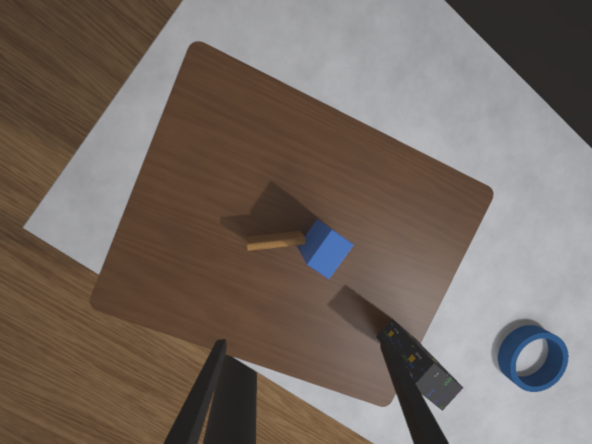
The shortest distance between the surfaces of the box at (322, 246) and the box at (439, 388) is 143 mm.
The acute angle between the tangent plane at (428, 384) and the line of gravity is 90 degrees.
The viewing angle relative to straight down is 10 degrees.
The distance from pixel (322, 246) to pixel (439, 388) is 205 mm.
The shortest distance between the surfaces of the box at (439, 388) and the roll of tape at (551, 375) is 137 mm.
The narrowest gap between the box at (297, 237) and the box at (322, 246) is 4 mm.
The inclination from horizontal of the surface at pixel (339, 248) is 0 degrees.
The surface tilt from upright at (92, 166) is 90 degrees.
